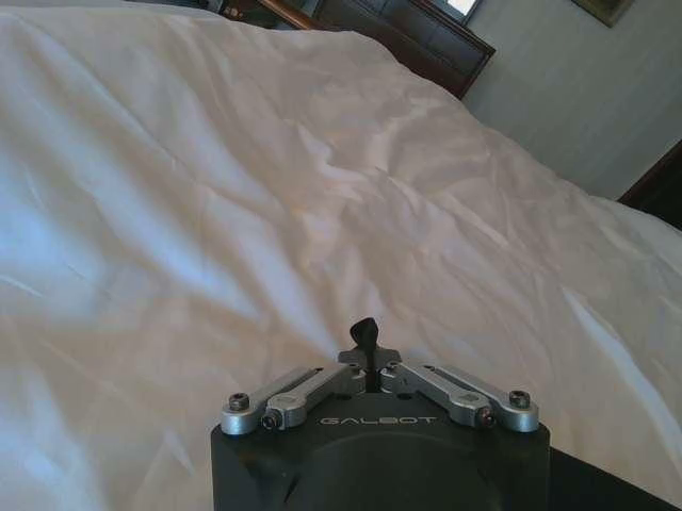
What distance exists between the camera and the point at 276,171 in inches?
13.39

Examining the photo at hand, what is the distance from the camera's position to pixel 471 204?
0.53m

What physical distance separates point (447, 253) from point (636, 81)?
11.473ft

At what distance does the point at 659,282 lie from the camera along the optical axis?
2.653 ft

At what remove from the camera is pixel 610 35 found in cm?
286.5

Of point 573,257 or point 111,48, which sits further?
point 573,257

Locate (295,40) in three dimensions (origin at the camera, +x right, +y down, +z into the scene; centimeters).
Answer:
(-7.6, -35.5, 67.0)

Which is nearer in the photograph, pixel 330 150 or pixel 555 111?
pixel 330 150

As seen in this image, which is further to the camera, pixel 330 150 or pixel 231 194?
pixel 330 150

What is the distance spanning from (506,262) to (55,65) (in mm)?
392

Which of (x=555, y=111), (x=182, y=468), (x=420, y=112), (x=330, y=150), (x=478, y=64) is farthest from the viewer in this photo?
(x=555, y=111)

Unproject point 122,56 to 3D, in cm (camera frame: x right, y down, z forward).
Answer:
(-14.3, -13.3, 26.9)

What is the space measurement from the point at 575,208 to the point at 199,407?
3.420 ft

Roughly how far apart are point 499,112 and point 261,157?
10.916 ft

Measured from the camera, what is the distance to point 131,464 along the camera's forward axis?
140 mm

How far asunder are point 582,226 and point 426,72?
7.371ft

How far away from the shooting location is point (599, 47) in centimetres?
290.5

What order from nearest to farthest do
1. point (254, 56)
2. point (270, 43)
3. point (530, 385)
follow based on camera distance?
1. point (530, 385)
2. point (254, 56)
3. point (270, 43)

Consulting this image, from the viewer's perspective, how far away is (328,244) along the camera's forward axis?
0.953 ft

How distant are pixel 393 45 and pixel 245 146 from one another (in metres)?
2.78

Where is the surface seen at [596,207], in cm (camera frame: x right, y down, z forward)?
(72.2, -15.7, 119.2)

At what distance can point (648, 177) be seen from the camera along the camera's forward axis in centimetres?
314.2

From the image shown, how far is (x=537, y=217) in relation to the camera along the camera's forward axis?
0.70m
